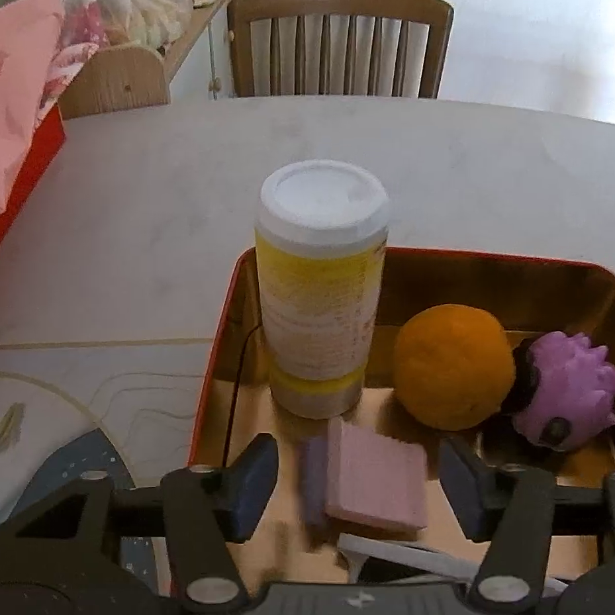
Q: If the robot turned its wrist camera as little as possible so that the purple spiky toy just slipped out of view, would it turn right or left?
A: Left
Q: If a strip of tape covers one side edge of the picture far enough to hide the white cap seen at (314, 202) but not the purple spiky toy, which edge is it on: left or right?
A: Left
